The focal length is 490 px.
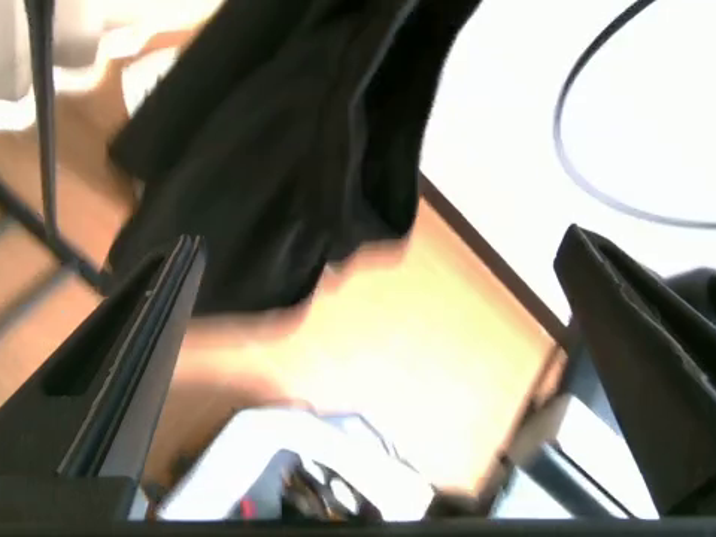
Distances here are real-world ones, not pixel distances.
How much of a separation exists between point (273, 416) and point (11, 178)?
810 mm

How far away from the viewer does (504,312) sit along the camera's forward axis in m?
1.744

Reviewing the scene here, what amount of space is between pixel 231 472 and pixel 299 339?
1.659 ft

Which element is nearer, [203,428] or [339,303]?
[203,428]

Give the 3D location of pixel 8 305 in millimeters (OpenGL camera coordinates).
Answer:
(-742, -78, -1009)

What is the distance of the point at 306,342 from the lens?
1.342 meters

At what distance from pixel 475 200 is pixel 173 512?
4.004 feet

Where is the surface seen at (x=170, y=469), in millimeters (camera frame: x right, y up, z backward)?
(-411, -445, -1060)

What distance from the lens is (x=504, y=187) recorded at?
1494 millimetres

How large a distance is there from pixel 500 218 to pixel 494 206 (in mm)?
50

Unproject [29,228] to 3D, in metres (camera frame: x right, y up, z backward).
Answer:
(-0.729, 0.088, -1.059)

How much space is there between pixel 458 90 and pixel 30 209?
3.606 feet

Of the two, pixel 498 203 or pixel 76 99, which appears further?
pixel 498 203

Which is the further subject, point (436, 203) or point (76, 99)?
point (436, 203)

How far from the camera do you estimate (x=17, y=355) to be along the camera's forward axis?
0.993 metres

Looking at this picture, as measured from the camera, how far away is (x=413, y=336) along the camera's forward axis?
152.4cm

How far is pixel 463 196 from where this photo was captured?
158.9 centimetres

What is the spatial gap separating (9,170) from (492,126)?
1216mm

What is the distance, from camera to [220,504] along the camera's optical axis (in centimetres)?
83.5

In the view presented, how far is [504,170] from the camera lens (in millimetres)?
1453

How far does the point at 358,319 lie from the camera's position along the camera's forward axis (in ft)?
4.741
